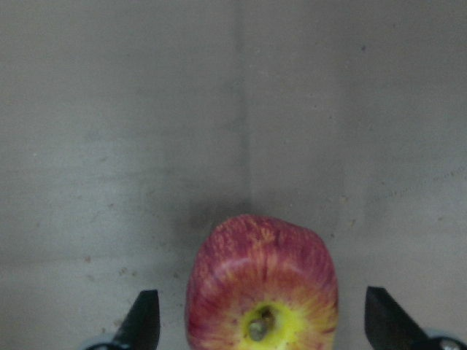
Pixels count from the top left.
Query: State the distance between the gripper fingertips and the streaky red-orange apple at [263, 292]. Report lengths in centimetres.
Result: 5 centimetres
